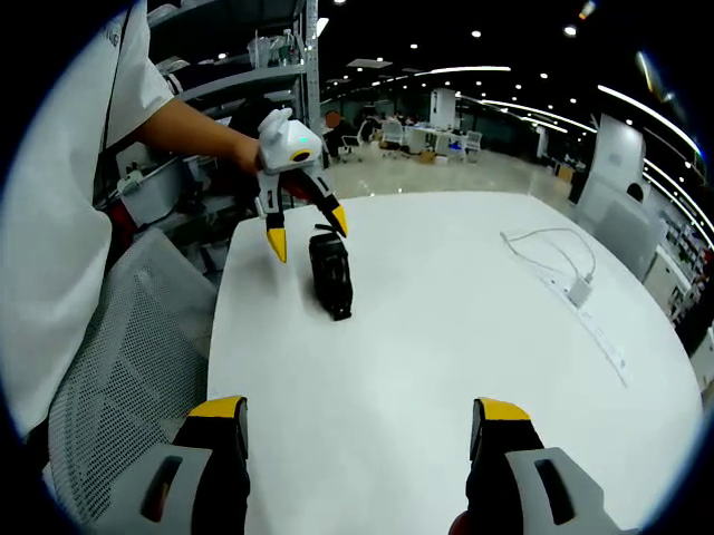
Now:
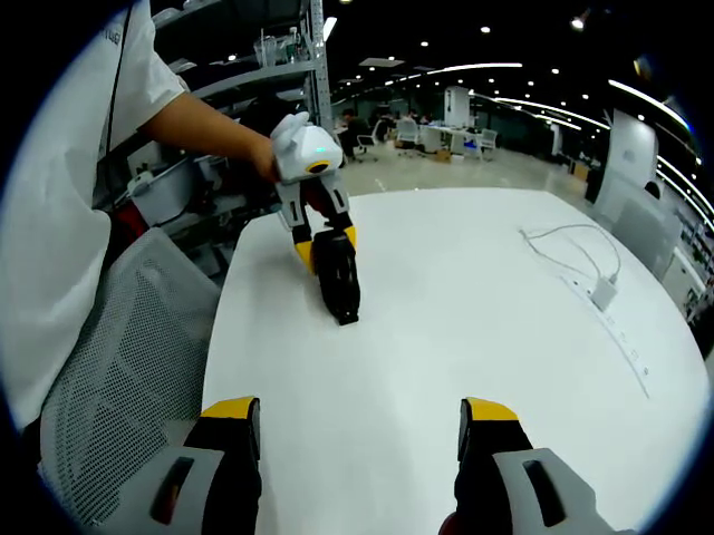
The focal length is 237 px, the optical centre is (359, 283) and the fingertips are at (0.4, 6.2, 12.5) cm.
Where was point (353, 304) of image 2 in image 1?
[347, 301]
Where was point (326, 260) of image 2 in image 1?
[321, 260]
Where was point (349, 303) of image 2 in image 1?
[343, 301]
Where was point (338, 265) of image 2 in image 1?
[333, 266]
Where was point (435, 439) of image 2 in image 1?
[423, 439]
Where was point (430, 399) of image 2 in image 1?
[418, 395]
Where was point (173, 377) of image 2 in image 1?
[173, 375]
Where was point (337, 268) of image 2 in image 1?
[332, 268]
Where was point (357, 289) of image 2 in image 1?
[350, 288]
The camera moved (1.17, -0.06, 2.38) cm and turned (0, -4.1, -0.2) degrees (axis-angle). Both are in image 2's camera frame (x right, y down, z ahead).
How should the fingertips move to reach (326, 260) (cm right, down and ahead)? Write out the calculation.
Same point in image 1: (321, 260)
Lens distortion: small
Corrected for the turn = (321, 260) rotated by (0, 4.1, 0.2) degrees = (338, 260)
Disparity in x = 338 - 326 = 12 px
Pixels from centre = 338 - 359 = -21 px
Depth = (focal length · move right - pixels from centre · move ahead) / disparity = (237 · 1.17 - (-21) · 2.38) / 12 = (277.29 - (-49.98)) / 12 = 327.27 / 12 = 27.3 cm
Right of the camera = (x - centre x) · depth / focal length = (326 - 359) · 27.3 / 237 = -3.8 cm
Down from the camera = (y - centre y) · depth / focal length = (260 - 283) · 27.3 / 237 = -2.6 cm
Offset = (right, down, depth) - fingertips = (-3.8, -2.6, 27.3) - (0.4, 6.2, 12.5) = (-4.2, -8.8, 14.8) cm
Between the fingers? no
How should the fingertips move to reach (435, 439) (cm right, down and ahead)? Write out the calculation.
Same point in image 1: (423, 439)
Lens distortion: too large to triangulate
Depth ≈ 16.6 cm
Right of the camera ≈ 6.6 cm
Down from the camera ≈ 13.6 cm
Offset = (right, down, depth) - fingertips = (6.6, 13.6, 16.6) - (0.4, 6.2, 12.5) = (6.2, 7.4, 4.1) cm
Between the fingers? no
